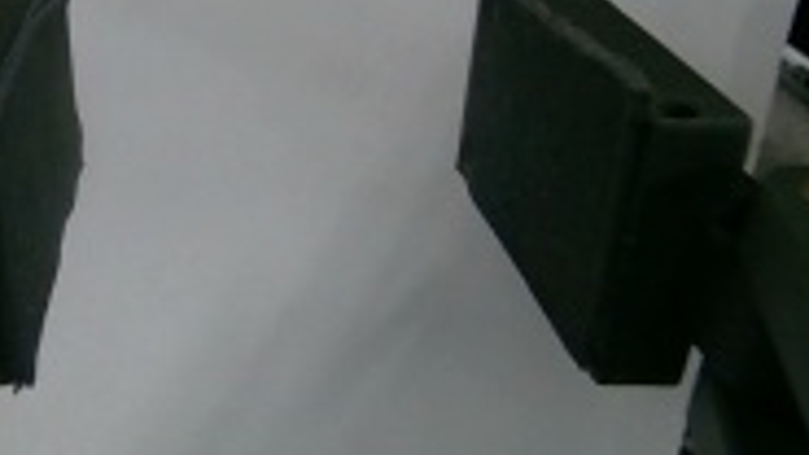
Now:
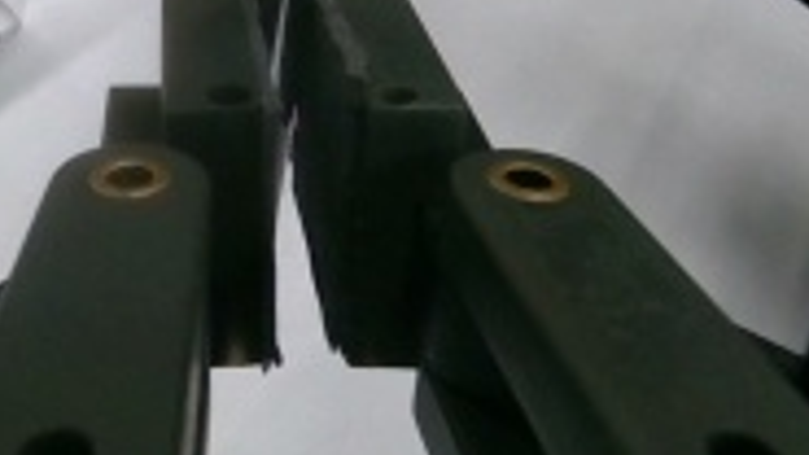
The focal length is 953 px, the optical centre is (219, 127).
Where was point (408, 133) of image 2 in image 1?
on the gripper
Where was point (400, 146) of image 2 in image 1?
on the gripper
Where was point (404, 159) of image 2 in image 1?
on the gripper
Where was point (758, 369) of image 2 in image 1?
on the gripper
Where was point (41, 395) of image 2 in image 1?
on the gripper
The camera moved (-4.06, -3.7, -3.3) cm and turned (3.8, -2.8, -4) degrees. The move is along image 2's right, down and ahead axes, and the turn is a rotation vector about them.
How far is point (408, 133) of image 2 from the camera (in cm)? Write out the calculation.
Match in image 1: it moves with the camera, so can't triangulate
Estimated depth ≈ 8.8 cm
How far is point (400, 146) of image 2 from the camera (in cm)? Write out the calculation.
Match in image 1: it moves with the camera, so can't triangulate
Estimated depth ≈ 8.8 cm
